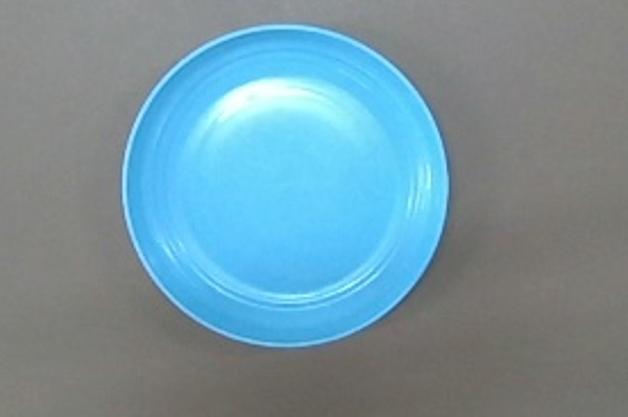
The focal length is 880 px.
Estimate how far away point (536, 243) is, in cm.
55.9
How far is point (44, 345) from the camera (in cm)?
56.8
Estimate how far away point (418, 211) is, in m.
0.543
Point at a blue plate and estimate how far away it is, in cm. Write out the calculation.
Location: (286, 159)
Opposite edges: (123, 185), (447, 185)
Apparent size = 447 - 123 = 324 px
Actual size ≈ 19.7 cm
Depth = focal length * actual size / apparent size = 880 * 19.7 / 324 = 53.5 cm
